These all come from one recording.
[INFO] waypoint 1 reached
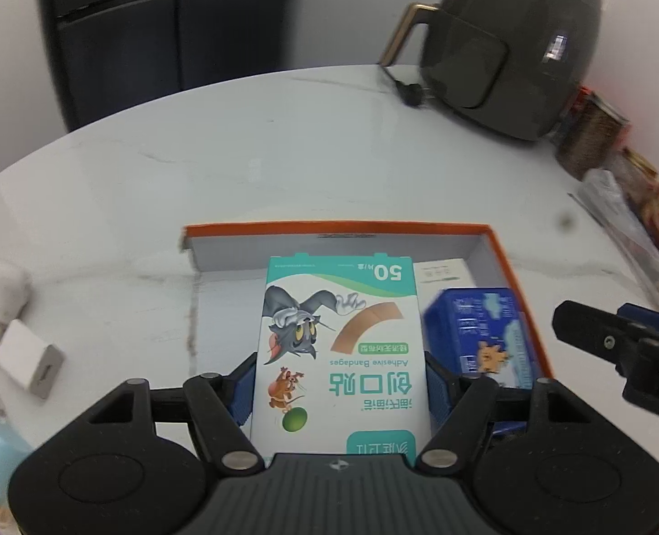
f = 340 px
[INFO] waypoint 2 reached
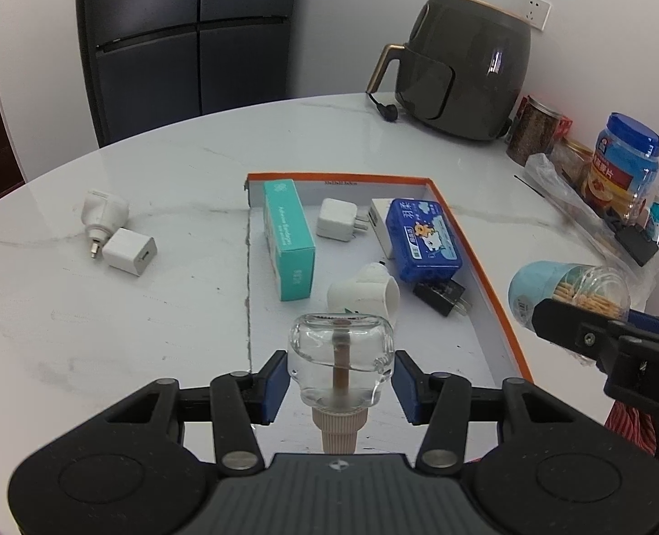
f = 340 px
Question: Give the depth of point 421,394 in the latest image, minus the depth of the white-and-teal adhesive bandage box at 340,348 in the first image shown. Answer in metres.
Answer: -0.028 meters

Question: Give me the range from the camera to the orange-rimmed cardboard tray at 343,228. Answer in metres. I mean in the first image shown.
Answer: Roughly 0.229 meters

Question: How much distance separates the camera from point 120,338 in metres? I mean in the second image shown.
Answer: Roughly 0.272 meters

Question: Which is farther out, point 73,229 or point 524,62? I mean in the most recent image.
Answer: Point 524,62

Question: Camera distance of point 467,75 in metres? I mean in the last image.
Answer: Roughly 0.512 meters

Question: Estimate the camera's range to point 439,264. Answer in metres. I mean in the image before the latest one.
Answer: Roughly 0.242 meters

